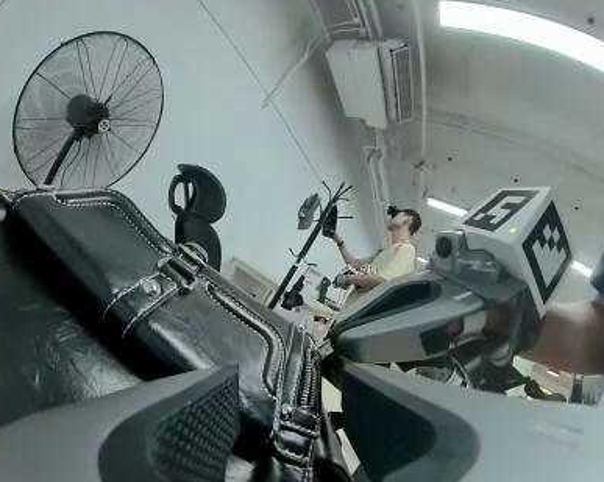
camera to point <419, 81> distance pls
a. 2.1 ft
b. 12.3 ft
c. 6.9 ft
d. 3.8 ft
c. 6.9 ft
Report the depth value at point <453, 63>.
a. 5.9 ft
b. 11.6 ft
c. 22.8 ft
a. 5.9 ft
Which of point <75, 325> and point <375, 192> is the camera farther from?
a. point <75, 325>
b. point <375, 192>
b. point <375, 192>
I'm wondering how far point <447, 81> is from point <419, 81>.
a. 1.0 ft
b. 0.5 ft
a. 1.0 ft
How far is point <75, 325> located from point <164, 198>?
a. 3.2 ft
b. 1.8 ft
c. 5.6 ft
c. 5.6 ft
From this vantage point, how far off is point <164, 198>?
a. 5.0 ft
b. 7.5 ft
a. 5.0 ft
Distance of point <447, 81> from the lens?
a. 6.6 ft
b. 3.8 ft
a. 6.6 ft
